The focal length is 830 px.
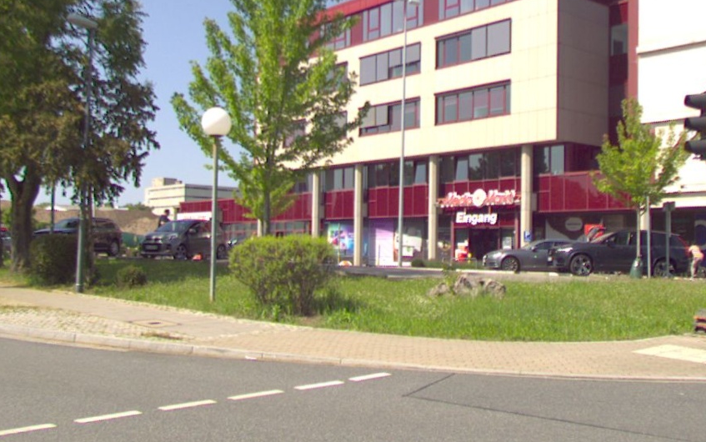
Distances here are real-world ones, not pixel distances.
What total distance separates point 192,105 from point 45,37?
259 inches

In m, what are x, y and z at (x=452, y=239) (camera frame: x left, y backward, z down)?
(-6.32, -52.85, 1.13)

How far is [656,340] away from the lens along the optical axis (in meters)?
11.0

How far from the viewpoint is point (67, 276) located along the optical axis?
20.9 meters

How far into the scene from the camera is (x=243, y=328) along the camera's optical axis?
39.7 ft

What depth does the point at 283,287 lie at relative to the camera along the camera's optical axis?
13.1 metres

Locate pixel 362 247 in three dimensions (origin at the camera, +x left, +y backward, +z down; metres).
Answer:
(-0.65, -59.26, 1.83)

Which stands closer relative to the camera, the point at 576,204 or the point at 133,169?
the point at 133,169

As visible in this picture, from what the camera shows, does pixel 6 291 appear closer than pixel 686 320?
No

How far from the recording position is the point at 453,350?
10.2 m

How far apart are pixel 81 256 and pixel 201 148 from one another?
412 centimetres

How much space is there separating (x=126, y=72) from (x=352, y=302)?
11645 mm

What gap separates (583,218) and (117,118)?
35.5 m

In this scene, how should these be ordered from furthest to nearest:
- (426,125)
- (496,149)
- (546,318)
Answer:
1. (426,125)
2. (496,149)
3. (546,318)

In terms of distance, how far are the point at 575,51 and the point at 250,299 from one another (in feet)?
121

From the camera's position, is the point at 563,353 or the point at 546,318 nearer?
the point at 563,353

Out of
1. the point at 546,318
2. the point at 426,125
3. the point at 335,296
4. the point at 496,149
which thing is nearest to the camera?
the point at 546,318

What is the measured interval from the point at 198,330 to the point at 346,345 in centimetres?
254

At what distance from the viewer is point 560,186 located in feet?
153

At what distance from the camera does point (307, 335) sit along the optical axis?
11.3m

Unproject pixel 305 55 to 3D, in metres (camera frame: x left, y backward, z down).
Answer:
(0.99, -17.45, -3.38)

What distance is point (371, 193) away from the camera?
59.2m

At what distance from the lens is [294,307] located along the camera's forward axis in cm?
1335
